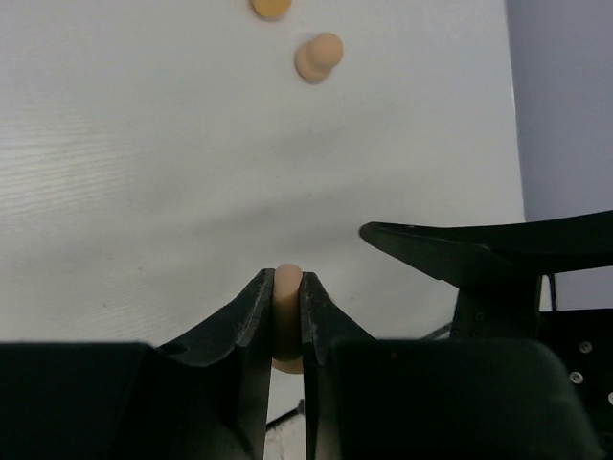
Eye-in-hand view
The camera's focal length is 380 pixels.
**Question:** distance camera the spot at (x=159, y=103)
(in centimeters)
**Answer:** Approximately 31.7 cm

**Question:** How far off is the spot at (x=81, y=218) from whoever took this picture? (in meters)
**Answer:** Approximately 0.292 m

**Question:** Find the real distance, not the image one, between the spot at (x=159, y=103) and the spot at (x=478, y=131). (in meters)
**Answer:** Approximately 0.436 m

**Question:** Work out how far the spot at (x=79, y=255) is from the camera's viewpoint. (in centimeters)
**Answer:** Approximately 29.3 cm

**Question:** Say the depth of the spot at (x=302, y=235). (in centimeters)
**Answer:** Approximately 39.5 cm

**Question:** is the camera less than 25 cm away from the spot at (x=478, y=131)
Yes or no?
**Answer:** No

